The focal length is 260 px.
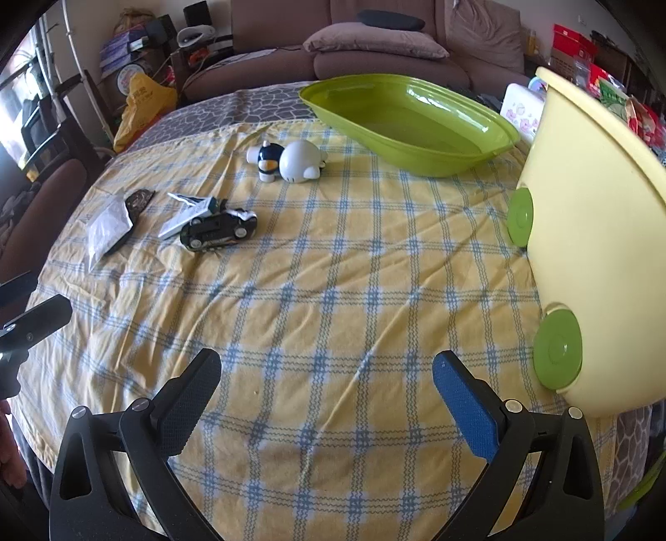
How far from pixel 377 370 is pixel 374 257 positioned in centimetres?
8.2

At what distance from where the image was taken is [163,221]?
230 millimetres

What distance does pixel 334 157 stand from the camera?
0.26m

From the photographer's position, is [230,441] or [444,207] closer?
[230,441]

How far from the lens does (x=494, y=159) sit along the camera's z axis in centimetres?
24.9

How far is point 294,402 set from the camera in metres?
0.14

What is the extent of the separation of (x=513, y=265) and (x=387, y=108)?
0.30 m

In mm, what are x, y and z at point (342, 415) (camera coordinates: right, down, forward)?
(9, 78, 128)

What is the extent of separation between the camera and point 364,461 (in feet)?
0.37

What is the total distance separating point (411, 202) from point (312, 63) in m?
0.93

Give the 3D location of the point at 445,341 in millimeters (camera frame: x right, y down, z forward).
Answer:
(75, 41, 147)

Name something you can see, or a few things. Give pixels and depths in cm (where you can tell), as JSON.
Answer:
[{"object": "black toy car", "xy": [219, 234], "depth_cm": 18.9}, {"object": "pale yellow bin", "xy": [600, 233]}, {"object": "white-and-blue penguin toy", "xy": [291, 165], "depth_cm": 21.6}, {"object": "green oval tray", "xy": [410, 124], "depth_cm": 30.0}]

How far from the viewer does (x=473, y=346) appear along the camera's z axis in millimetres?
143

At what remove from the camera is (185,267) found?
0.618 ft

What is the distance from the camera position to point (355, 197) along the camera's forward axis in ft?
0.73

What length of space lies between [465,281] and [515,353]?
6.6 centimetres

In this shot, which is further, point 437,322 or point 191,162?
point 191,162

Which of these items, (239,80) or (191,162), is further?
(239,80)
